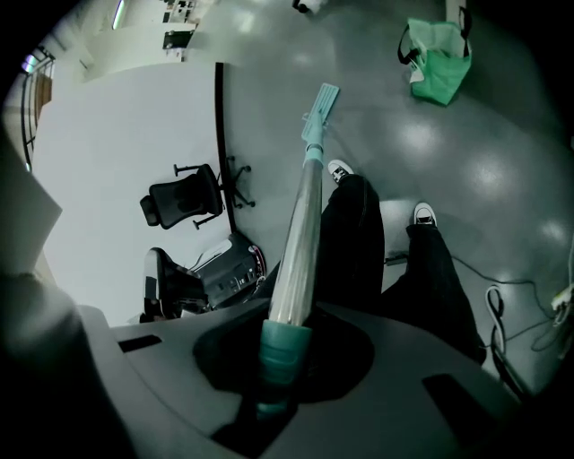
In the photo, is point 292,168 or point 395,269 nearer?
point 395,269

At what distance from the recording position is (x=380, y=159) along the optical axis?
20.61 inches

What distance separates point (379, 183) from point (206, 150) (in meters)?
1.822

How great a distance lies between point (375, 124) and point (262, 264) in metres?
1.926

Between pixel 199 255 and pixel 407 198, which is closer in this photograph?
pixel 407 198

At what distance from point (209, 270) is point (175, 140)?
1.620 meters

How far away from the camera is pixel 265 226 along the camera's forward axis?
60.80 inches

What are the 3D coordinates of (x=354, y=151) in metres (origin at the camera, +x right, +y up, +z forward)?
(0.348, 0.407, 0.599)

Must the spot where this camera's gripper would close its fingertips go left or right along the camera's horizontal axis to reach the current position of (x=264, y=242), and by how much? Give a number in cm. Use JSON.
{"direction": "left", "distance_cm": 28.8}

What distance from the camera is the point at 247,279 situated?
6.159 feet

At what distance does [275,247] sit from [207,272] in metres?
0.965

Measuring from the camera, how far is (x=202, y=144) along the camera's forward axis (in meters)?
1.309

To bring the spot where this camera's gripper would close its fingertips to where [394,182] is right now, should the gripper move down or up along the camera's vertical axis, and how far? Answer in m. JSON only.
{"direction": "up", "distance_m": 0.281}

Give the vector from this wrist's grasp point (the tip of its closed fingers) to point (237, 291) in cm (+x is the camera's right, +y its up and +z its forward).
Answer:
(-73.7, -85.8, 175.8)

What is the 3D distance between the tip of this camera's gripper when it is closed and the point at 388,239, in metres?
0.777

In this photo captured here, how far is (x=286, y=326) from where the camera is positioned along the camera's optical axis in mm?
74

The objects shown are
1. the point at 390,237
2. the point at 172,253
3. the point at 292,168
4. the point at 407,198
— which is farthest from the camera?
the point at 172,253

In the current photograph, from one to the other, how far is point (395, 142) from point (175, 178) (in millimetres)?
1983

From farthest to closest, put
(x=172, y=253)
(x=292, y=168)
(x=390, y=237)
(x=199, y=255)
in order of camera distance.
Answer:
1. (x=199, y=255)
2. (x=172, y=253)
3. (x=292, y=168)
4. (x=390, y=237)

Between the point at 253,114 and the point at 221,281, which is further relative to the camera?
the point at 221,281

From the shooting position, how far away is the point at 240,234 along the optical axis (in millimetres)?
2150

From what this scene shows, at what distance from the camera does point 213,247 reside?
1.930 meters

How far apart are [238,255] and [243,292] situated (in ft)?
2.746

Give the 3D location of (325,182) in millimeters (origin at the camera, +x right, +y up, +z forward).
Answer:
(237, 302, 801)

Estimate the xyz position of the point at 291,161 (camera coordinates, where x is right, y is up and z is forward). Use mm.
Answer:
(29, 502, 922)

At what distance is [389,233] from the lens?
626 millimetres

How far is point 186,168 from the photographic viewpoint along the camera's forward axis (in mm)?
1118
